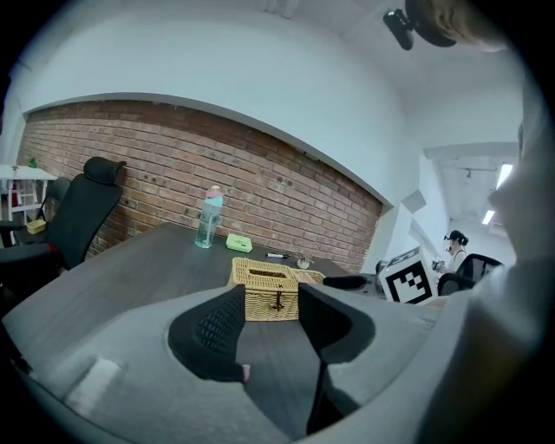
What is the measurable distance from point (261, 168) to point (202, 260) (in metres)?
0.598

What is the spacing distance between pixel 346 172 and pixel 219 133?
2.850 ft

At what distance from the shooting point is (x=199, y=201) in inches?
27.17

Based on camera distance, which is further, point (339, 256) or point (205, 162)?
point (339, 256)

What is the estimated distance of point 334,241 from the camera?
1025 mm

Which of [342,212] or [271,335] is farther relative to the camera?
[342,212]

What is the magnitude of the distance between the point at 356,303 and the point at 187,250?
1.858 feet

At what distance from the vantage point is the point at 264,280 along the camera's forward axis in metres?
0.283

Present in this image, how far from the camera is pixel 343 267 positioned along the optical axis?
112.1cm

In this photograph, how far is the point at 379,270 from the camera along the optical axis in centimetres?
17.2

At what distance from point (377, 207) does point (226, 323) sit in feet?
4.991

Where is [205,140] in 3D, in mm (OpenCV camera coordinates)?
(-417, -468, 637)

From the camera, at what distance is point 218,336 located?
63mm

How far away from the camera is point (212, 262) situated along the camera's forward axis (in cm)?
45.0

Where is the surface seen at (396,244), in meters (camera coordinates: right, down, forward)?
(1.245, 0.257, 1.066)

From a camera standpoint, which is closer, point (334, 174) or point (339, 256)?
point (334, 174)

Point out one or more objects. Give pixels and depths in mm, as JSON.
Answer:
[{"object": "box", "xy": [267, 292], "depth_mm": 253}]

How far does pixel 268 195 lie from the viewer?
804mm
